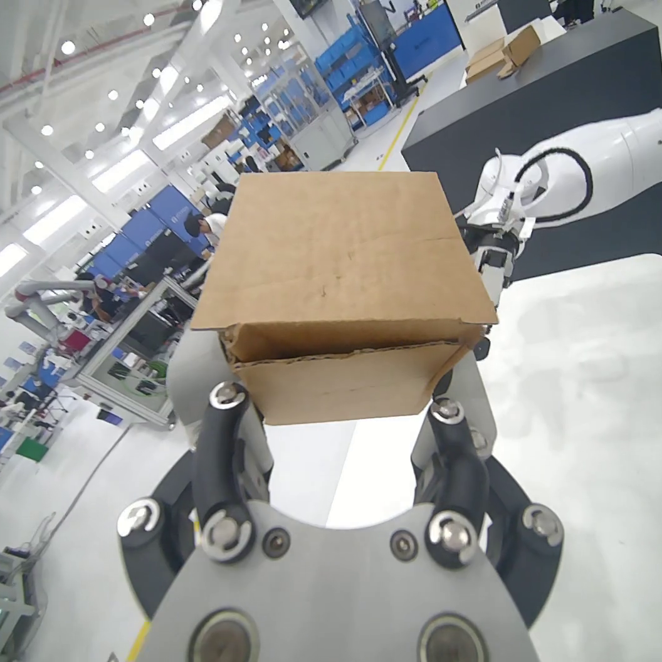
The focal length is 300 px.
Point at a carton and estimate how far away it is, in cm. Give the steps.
Location: (336, 269)
Edge pixels: (198, 302), (488, 292)
Size in pixels = sqrt((488 - 198)**2 + (302 - 292)**2) = 290 px
True size ~ 8.5 cm
Depth = focal length * true size / size in pixels = 300 * 8.5 / 290 = 8.8 cm
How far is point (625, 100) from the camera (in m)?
0.728
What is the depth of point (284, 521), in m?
0.062
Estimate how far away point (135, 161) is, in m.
6.384
